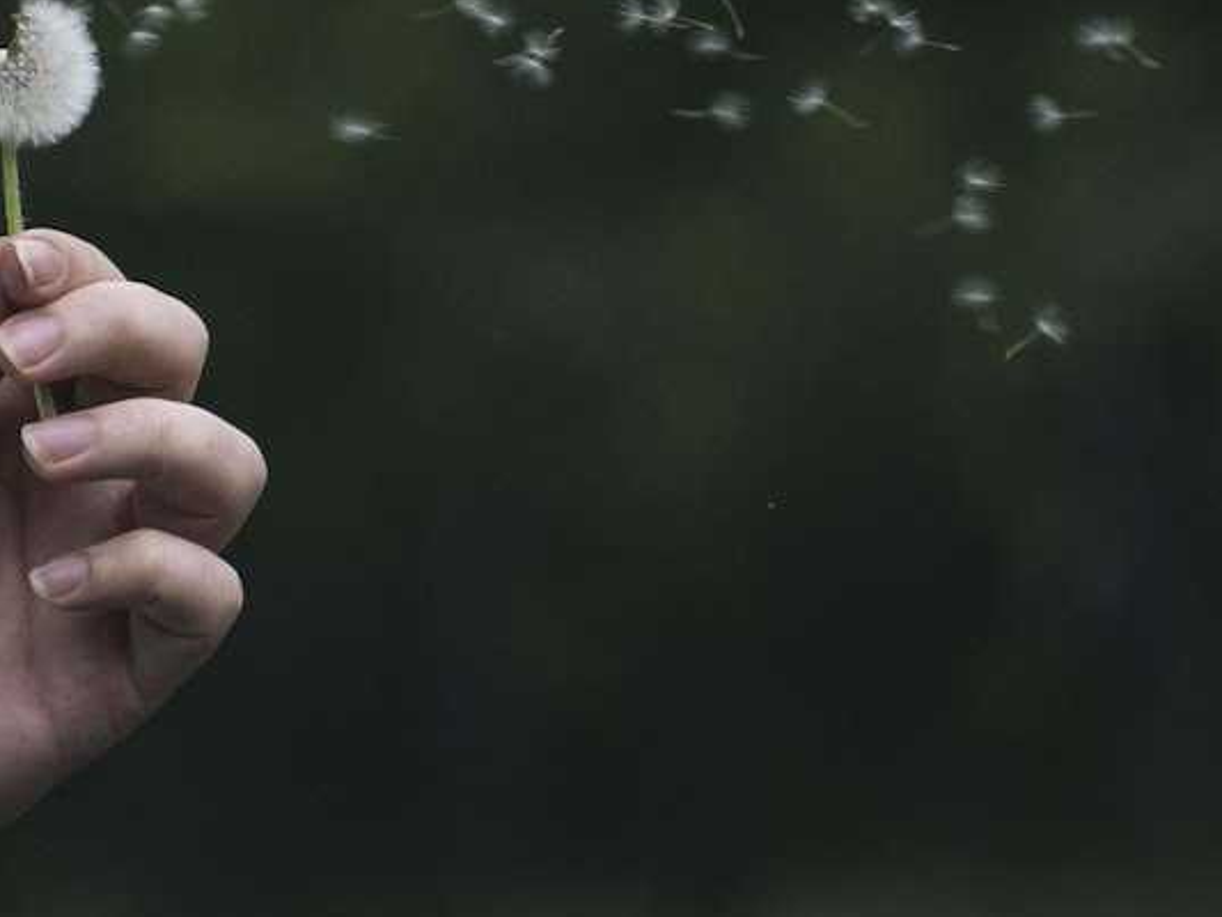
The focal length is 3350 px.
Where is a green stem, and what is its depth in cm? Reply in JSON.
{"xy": [14, 230], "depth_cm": 81.5}
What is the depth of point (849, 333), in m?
1.186
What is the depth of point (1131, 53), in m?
1.182
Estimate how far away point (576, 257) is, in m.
1.182
